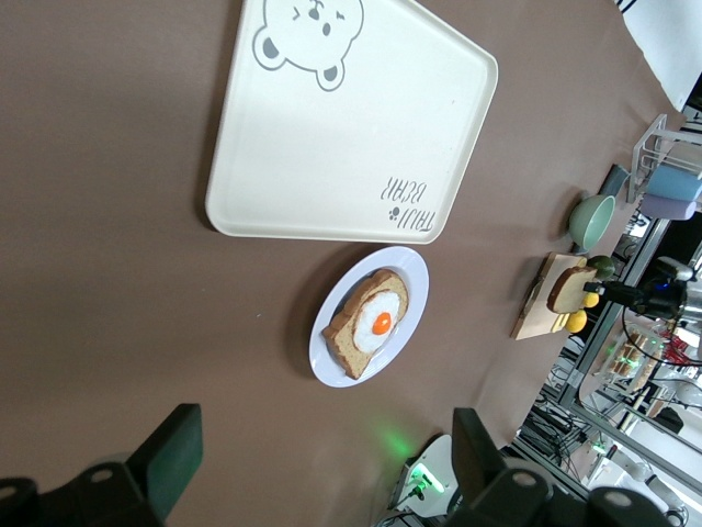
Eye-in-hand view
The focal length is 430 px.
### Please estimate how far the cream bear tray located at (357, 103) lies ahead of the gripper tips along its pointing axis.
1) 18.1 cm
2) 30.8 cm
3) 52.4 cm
2

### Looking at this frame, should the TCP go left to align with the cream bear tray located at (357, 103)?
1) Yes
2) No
2

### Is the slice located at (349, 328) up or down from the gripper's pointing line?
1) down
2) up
1

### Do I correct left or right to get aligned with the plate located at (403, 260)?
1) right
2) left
1

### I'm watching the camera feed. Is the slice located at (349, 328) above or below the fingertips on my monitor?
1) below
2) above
2

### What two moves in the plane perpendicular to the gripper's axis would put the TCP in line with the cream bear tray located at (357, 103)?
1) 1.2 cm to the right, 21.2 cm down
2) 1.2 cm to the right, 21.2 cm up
2

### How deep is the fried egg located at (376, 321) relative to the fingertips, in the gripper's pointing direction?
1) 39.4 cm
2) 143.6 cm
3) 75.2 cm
1

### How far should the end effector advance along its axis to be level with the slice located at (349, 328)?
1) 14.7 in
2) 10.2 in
1

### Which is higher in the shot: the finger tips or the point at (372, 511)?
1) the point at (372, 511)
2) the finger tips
2

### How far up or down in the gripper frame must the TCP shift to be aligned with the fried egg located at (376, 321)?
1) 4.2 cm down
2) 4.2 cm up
1

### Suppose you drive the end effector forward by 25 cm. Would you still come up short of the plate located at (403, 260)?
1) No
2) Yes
2

